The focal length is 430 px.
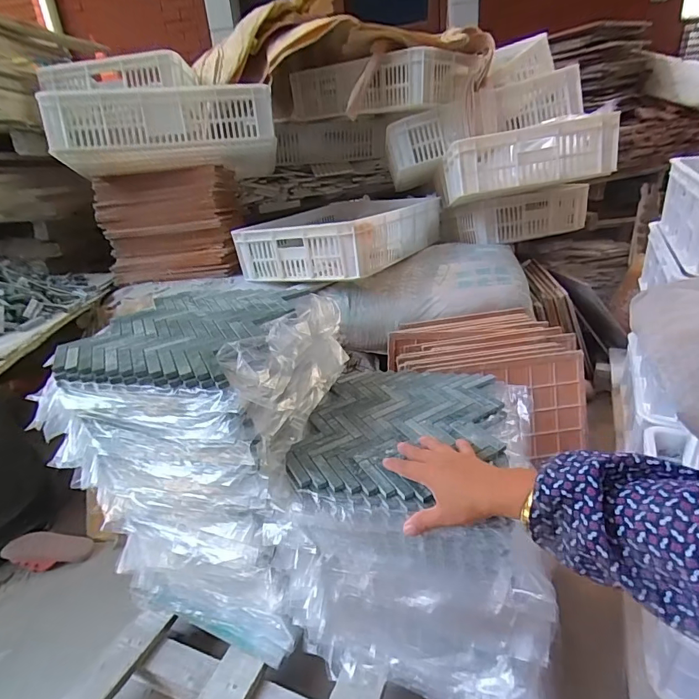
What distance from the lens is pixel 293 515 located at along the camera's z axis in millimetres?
493

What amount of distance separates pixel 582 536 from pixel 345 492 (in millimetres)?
249

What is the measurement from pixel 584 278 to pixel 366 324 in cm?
101.3

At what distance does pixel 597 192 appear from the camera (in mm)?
1617

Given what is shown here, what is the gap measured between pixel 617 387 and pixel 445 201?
31.79 inches

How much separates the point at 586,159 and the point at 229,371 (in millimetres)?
1041

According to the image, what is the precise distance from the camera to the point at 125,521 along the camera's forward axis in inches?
22.93

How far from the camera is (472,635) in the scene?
0.481 m

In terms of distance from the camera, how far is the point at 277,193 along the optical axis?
55.03 inches

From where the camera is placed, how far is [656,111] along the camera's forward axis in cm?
150.4

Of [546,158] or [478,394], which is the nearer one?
[478,394]

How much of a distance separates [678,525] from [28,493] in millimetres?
1082

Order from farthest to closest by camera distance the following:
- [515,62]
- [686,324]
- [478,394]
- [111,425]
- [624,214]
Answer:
[624,214] → [515,62] → [478,394] → [111,425] → [686,324]

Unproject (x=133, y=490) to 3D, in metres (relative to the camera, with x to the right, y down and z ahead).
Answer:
(-0.267, 0.175, 0.547)

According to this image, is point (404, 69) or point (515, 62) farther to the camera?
point (515, 62)

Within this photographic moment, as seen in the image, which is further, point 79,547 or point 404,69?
point 404,69

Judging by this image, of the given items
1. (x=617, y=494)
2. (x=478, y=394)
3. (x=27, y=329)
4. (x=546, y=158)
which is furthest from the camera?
(x=546, y=158)

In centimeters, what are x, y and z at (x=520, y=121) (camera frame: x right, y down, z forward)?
(53.5, -71.4, 131.9)

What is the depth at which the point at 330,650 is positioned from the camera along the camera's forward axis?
0.606 m

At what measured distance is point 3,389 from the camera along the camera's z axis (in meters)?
1.344

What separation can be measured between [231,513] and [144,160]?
89.5cm

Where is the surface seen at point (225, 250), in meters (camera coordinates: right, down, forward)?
(-0.328, -0.263, 1.150)

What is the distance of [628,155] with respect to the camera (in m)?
1.506
